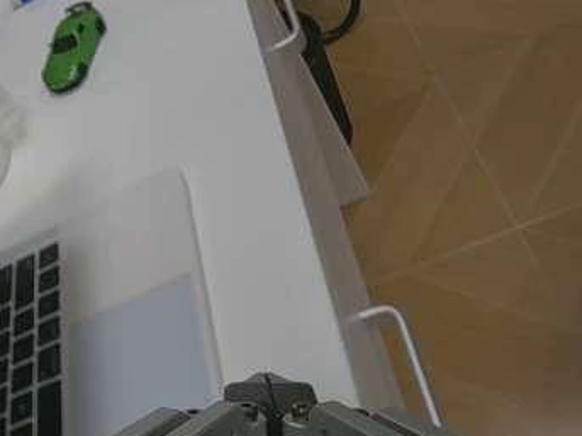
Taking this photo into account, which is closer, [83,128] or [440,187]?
[83,128]

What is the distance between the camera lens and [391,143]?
143.1cm

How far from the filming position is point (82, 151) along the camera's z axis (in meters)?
0.47

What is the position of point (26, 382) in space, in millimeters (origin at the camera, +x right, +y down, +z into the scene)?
(-147, 91, 357)

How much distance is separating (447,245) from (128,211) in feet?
3.06

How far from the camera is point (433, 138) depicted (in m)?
1.40

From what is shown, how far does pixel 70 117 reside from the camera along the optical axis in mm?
496

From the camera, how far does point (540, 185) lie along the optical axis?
1.26 meters

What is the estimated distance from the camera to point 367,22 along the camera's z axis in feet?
5.46

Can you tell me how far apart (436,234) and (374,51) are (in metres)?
0.54

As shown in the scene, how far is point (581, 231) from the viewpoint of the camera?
1.18 meters

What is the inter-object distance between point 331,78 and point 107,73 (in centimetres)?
87.7

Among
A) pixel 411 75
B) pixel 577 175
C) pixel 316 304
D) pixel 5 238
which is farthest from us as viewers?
pixel 411 75

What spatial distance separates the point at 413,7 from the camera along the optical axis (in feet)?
5.38

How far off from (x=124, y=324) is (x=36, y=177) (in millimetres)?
174

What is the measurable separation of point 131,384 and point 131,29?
31.0cm

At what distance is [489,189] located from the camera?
1.29 meters

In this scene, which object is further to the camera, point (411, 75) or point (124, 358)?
point (411, 75)

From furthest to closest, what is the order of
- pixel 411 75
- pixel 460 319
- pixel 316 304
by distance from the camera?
pixel 411 75 > pixel 460 319 > pixel 316 304

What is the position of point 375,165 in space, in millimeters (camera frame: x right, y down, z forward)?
(174, -108, 1412)

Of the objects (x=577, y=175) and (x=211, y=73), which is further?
(x=577, y=175)

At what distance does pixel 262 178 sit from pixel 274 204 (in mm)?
22

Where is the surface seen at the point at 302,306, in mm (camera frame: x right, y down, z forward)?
(6, 44, 330)
